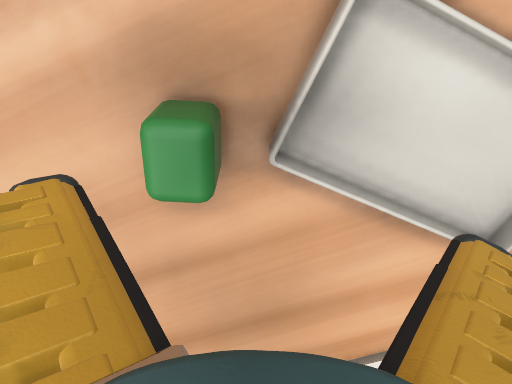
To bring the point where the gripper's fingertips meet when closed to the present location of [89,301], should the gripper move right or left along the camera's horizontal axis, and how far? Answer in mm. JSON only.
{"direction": "left", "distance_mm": 34}

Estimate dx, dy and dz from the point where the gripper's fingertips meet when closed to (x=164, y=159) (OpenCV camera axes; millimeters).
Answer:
(-45, -32, 46)

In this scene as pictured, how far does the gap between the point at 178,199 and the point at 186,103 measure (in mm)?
49

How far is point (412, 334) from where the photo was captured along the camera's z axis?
7.5cm

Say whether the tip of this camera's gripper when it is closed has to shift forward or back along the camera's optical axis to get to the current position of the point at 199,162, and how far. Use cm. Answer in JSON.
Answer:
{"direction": "forward", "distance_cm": 4.7}

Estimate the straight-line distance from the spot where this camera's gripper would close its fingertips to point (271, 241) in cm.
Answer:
12.3

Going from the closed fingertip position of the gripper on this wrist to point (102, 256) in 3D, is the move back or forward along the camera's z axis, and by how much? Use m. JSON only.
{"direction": "back", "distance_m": 0.038}

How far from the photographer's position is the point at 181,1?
171mm

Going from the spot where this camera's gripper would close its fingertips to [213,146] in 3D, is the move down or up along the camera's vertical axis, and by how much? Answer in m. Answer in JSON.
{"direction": "up", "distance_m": 0.038}

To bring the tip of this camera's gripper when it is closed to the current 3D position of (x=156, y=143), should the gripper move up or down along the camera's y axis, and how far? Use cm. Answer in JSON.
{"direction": "up", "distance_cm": 3.9}

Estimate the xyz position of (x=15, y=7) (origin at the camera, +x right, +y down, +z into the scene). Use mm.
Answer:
(-117, -90, 173)

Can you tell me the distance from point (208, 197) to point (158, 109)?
4.9cm

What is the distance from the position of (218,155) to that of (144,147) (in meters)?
0.039

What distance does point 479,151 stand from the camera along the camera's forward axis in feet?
0.666

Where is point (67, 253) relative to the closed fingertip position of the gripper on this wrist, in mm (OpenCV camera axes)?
(-43, -4, -41)

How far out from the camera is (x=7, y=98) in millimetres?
195

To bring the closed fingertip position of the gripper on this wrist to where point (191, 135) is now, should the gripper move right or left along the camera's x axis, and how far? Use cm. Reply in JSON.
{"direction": "left", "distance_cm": 3.2}

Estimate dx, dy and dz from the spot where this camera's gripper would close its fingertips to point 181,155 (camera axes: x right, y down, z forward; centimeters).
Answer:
(-3.7, -3.4, 4.5)

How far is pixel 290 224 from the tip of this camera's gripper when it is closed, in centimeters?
11.7

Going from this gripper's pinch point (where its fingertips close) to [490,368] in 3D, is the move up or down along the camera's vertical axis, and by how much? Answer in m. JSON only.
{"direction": "down", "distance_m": 0.016}
